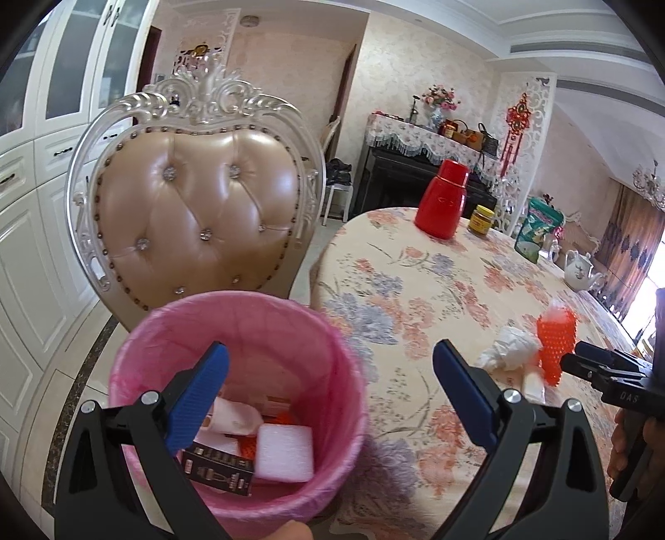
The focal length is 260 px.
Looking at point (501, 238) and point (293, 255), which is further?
point (501, 238)

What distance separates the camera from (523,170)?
6.426 ft

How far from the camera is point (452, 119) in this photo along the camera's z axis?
232.2 cm

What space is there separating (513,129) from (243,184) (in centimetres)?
304.5

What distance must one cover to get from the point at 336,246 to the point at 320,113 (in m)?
3.642

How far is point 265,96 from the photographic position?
425 mm

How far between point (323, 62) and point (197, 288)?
3.939 meters

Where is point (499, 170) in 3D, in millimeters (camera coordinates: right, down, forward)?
(1931, -1176, 2307)

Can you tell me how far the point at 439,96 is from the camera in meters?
2.037

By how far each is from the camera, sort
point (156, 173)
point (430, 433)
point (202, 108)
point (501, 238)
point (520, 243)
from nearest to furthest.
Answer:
point (430, 433) < point (156, 173) < point (202, 108) < point (520, 243) < point (501, 238)

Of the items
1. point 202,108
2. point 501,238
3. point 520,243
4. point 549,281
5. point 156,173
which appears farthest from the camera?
point 501,238

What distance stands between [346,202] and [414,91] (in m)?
1.517

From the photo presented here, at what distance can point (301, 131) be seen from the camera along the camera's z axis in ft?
1.596

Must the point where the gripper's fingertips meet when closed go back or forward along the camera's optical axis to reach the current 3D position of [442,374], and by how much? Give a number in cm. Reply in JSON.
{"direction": "back", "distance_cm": 3.0}

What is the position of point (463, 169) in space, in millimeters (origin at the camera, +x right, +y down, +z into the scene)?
(389, -304, 636)

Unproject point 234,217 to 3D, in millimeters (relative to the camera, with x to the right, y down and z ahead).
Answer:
(-179, -103, 445)

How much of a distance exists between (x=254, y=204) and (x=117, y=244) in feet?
0.899

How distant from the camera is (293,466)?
0.708 feet

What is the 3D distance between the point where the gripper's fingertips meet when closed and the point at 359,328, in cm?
21.4

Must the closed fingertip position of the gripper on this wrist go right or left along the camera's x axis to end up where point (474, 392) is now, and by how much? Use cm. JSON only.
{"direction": "right", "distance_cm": 5.2}

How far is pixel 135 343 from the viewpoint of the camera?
190 mm

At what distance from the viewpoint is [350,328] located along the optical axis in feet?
1.096

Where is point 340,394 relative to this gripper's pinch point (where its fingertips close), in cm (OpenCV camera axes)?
(1.0, 8.4, 10.1)

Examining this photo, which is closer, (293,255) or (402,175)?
(293,255)

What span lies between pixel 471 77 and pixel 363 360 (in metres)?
3.417

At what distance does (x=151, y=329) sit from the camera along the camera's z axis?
0.212 m

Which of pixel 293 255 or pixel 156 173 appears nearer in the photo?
pixel 156 173
